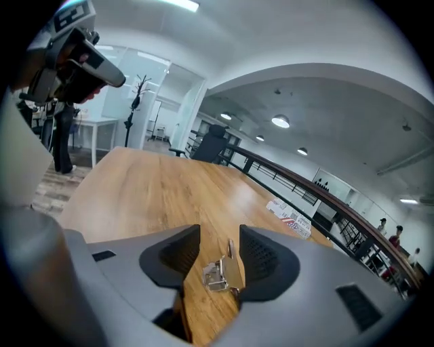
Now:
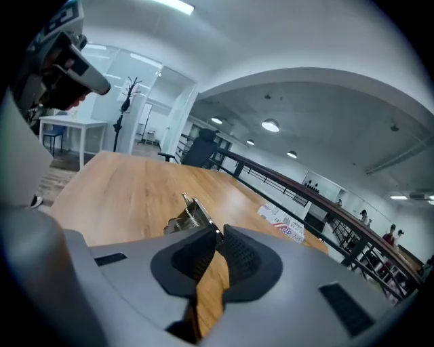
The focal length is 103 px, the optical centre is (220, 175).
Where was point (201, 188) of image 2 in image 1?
[212, 182]
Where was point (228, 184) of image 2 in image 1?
[238, 180]
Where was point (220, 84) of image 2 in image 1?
[229, 80]
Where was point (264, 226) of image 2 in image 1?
[273, 221]
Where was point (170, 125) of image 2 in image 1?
[180, 121]
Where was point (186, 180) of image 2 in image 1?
[198, 175]
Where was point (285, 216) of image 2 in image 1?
[293, 212]
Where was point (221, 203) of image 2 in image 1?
[232, 197]
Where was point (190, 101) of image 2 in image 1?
[200, 98]
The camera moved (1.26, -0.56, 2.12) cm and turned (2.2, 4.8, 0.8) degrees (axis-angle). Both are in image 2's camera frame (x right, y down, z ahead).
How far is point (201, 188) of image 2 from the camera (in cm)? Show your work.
Match in image 1: (212, 182)
Lens distortion: small
Corrected for the turn = (212, 182) rotated by (-2.2, -4.8, -0.8) degrees = (203, 186)
Shift in x = 203 − 201 = 2 px, too small to triangulate
Estimated depth ≈ 52.2 cm
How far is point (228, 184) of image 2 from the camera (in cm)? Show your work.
Match in image 1: (238, 180)
Lens distortion: small
Corrected for the turn = (238, 180) rotated by (-2.2, -4.8, -0.8) degrees = (229, 184)
Shift in x = 229 − 228 = 1 px, too small to triangulate
Estimated depth ≈ 76.3 cm
